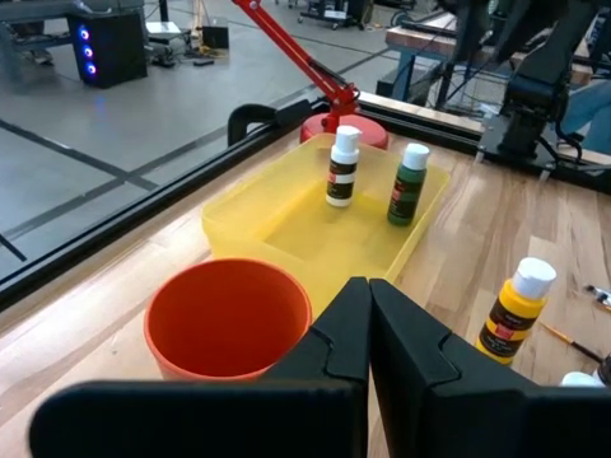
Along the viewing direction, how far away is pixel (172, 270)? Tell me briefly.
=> Pixel (172, 270) sits 420 mm from the camera.
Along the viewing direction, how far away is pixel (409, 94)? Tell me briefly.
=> Pixel (409, 94) sits 1788 mm from the camera.
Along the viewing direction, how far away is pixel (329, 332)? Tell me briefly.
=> Pixel (329, 332) sits 73 mm from the camera.
